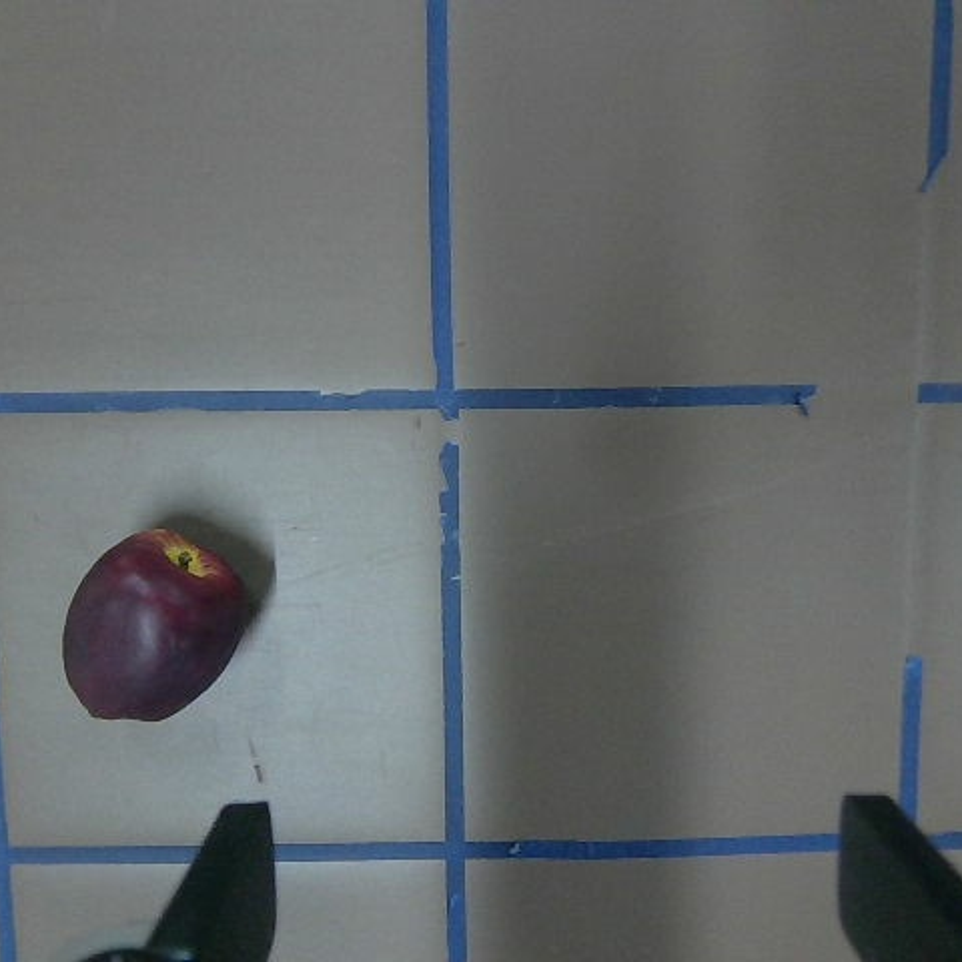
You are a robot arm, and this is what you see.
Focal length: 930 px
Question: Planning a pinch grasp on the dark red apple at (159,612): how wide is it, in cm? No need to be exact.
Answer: 9 cm.

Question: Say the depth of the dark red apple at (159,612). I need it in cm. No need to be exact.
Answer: 41 cm.

